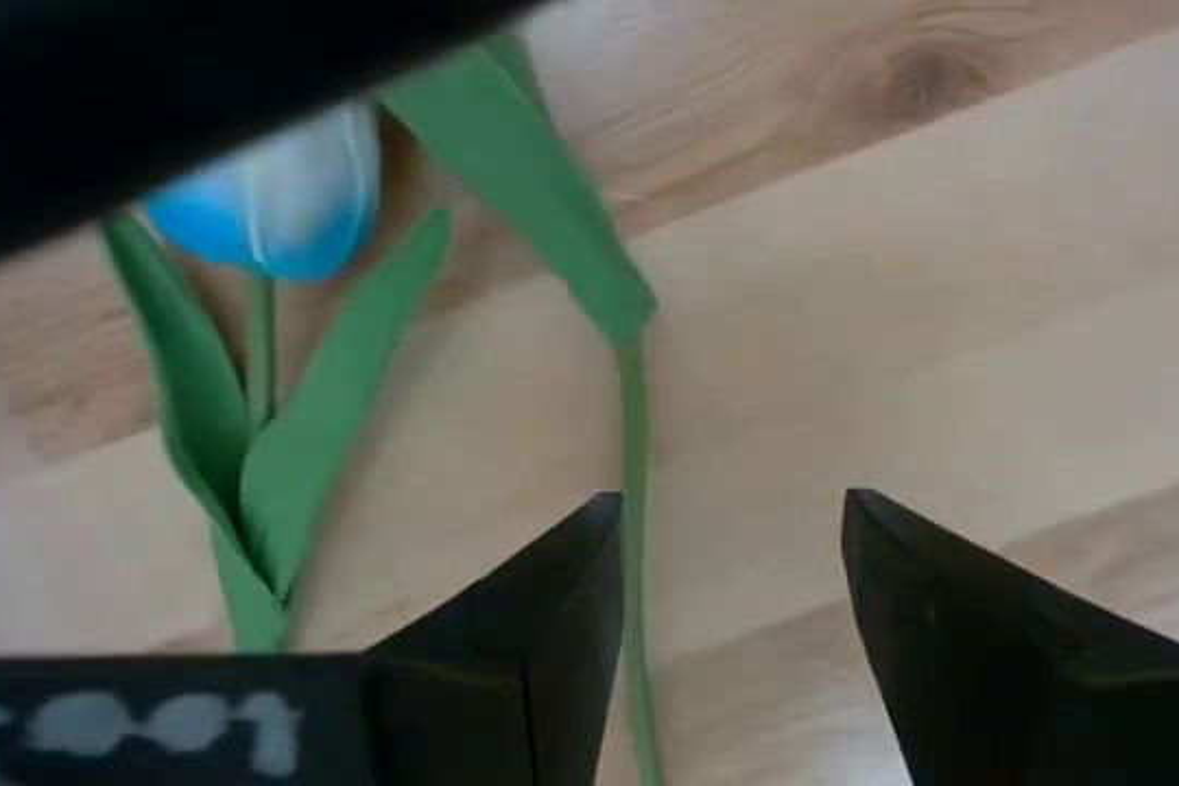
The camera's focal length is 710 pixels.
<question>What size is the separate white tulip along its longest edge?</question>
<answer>3.0 cm</answer>
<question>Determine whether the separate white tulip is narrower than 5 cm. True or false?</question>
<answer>true</answer>
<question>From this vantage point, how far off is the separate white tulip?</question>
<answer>10.4 cm</answer>
